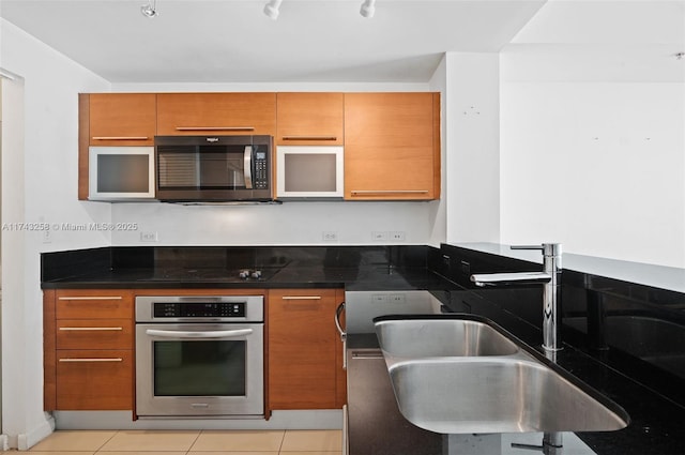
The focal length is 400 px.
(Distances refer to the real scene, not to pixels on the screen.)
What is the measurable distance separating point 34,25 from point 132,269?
1603mm

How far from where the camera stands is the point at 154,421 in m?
2.34

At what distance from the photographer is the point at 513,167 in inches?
115

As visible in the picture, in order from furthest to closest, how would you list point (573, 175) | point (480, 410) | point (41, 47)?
point (573, 175) > point (41, 47) > point (480, 410)

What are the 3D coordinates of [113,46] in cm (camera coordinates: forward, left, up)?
(232, 134, 106)

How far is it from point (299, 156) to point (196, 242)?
3.46 feet

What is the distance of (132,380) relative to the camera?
2.30 metres

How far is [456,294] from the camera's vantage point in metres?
1.90

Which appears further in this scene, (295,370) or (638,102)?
(638,102)

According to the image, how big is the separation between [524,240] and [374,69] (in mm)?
1625

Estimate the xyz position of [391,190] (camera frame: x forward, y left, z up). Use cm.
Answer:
(264, -33, 25)

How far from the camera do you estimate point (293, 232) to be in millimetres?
2961

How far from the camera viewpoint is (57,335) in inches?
91.0

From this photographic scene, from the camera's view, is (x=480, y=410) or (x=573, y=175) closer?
(x=480, y=410)

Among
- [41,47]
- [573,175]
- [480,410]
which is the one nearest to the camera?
[480,410]

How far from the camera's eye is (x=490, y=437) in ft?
2.01

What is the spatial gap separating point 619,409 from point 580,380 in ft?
0.38

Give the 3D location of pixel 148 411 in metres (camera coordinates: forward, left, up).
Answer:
(2.29, 1.13, -1.07)

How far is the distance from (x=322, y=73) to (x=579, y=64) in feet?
5.65

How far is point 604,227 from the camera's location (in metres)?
2.93

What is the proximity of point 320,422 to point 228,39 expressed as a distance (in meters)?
2.30

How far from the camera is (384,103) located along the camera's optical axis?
264cm
